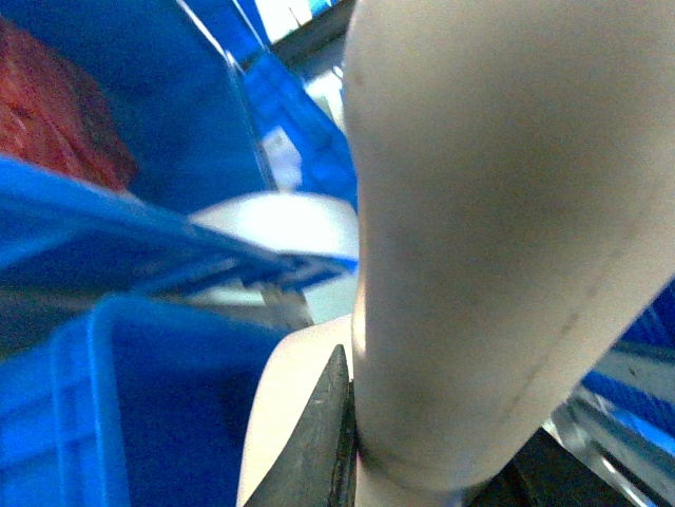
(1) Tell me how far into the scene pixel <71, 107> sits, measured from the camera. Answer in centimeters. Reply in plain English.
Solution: From the viewpoint of this photo, pixel <71, 107> is 47.4 centimeters away.
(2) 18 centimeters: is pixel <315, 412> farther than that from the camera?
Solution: no
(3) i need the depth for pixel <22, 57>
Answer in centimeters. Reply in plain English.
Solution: Relative to the camera, pixel <22, 57> sits at a depth of 42.4 centimeters.
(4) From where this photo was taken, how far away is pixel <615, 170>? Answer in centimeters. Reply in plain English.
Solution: Relative to the camera, pixel <615, 170> sits at a depth of 3.9 centimeters.
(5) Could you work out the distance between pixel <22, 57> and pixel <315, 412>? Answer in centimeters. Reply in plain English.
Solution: As the crow flies, pixel <22, 57> to pixel <315, 412> is 52.6 centimeters.
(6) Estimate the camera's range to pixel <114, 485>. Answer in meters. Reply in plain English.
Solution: Pixel <114, 485> lies at roughly 0.198 meters from the camera.
